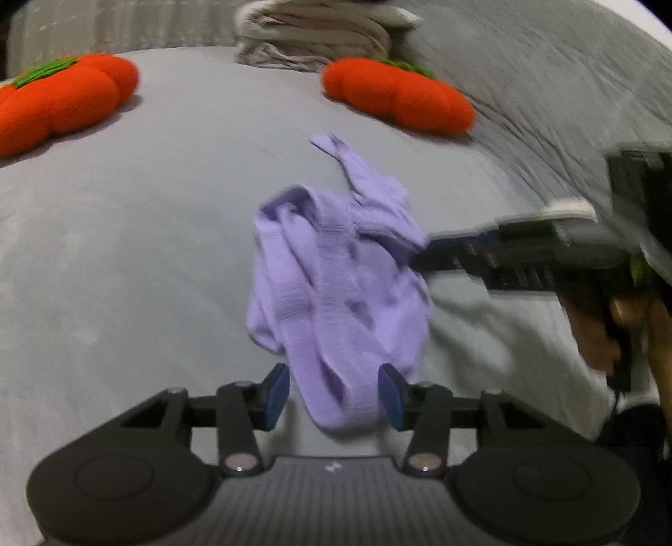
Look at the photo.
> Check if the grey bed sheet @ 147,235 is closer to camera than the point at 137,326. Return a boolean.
false
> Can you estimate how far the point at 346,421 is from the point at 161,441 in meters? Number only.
0.118
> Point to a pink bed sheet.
no pink bed sheet in this image
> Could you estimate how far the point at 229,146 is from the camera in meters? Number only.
0.362
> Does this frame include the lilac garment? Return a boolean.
true
